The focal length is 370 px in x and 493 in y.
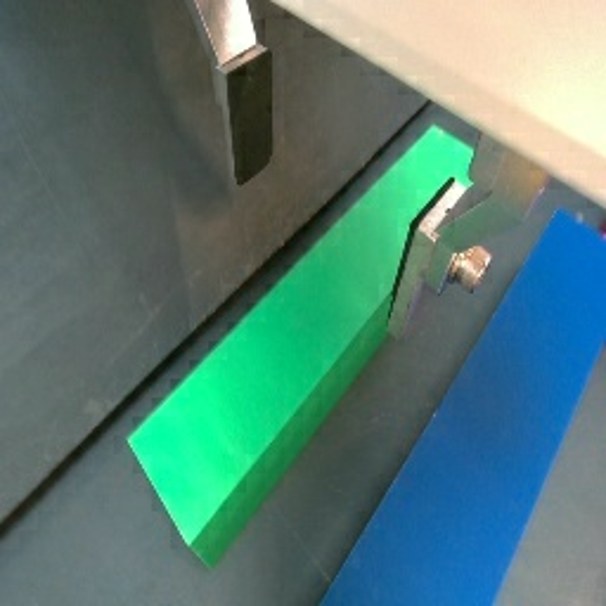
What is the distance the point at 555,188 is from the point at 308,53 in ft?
0.575

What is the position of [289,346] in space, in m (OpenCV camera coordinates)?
(-0.002, 0.012, 0.147)

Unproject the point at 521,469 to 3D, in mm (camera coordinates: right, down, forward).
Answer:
(77, 42, 124)

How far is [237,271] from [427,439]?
0.112 metres

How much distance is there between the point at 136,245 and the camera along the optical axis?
0.167 m

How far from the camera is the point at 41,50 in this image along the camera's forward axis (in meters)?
0.146

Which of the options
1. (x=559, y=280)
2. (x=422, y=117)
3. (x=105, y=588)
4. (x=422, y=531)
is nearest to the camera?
(x=422, y=531)

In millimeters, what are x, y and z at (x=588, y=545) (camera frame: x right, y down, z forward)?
(117, 72, 148)

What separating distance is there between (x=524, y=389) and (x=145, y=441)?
5.48 inches

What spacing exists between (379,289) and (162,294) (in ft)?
0.327

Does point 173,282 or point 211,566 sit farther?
point 173,282

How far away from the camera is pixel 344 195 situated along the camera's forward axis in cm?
24.0

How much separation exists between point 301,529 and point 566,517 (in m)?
0.110

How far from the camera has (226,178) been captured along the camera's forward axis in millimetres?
190

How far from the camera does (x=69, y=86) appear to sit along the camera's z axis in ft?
0.497

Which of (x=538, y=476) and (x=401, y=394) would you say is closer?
(x=538, y=476)

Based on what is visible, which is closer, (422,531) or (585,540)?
(422,531)

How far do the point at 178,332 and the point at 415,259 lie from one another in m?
0.113

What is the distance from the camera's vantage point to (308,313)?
154mm

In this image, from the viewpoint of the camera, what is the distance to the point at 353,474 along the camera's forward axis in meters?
0.160

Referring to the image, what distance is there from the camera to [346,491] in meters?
0.157

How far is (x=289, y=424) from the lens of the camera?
137 millimetres

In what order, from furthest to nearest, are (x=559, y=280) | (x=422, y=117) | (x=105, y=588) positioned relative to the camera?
(x=422, y=117), (x=559, y=280), (x=105, y=588)
